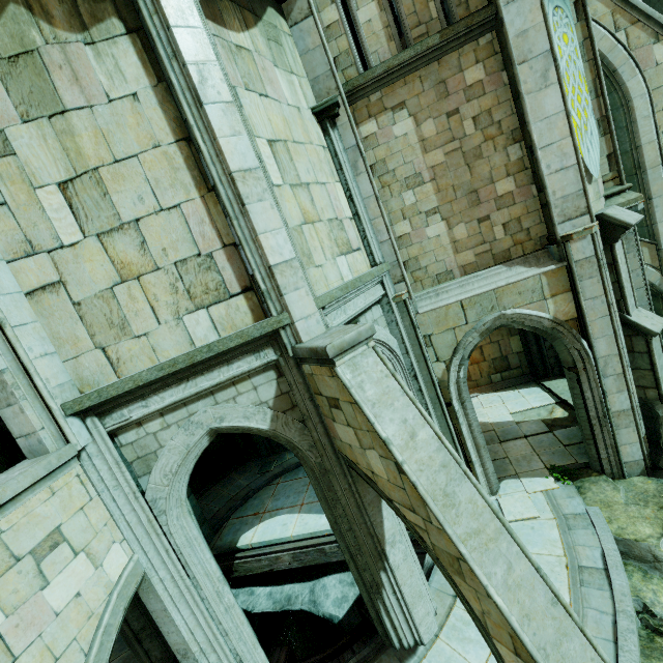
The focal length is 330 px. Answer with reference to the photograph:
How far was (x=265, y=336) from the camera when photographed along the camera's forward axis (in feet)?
17.3

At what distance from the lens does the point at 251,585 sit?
11.6 metres

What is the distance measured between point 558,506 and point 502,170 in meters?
8.32

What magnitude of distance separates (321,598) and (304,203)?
38.3 feet

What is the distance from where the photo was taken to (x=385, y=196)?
27.3 feet

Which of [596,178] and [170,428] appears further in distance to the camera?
[596,178]

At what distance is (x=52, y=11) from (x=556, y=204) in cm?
929

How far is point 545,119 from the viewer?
22.7ft

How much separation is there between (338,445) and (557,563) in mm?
5736

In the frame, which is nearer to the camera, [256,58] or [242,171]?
[242,171]

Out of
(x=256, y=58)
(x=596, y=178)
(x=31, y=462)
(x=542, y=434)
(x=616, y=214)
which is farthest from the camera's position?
(x=542, y=434)

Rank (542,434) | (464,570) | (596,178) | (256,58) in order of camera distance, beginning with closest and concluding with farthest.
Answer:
(464,570) < (256,58) < (596,178) < (542,434)

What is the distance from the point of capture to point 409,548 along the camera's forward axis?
6.70m

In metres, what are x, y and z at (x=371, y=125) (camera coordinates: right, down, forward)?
(0.96, -4.95, 7.98)

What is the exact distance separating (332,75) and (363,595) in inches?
434

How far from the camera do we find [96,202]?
4.84m

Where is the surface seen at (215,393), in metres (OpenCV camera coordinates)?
(-1.90, 1.02, 5.46)

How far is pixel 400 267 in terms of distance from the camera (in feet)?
26.8

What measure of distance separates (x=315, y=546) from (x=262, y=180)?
34.3 feet

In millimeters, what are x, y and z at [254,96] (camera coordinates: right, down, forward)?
(-1374, -4178, 5902)

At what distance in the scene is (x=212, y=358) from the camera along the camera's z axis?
520 centimetres

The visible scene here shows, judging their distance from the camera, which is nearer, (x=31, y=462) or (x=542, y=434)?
(x=31, y=462)

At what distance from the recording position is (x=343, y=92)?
7430mm
